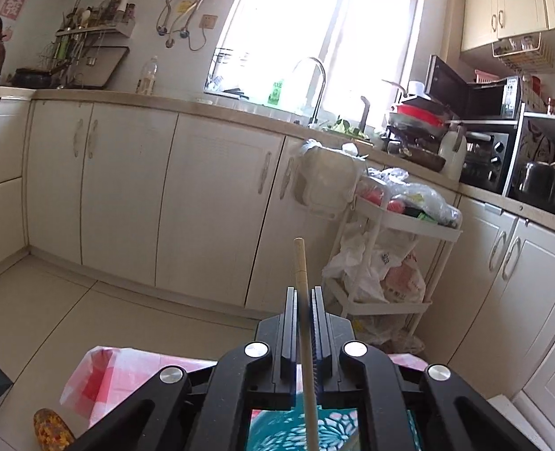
Prompt: From the camera, how far is the surface at (236, 67)?
Response: 52.1 in

Prompt: Figure out whether the surface at (303, 304) or the surface at (391, 17) is nearer the camera.
Response: the surface at (303, 304)

Prompt: What's nearer the camera in this picture, the surface at (418, 120) or the surface at (105, 179)?
Response: the surface at (105, 179)

Prompt: Estimate how far from the lens the surface at (507, 258) is.
Response: 25.8 in

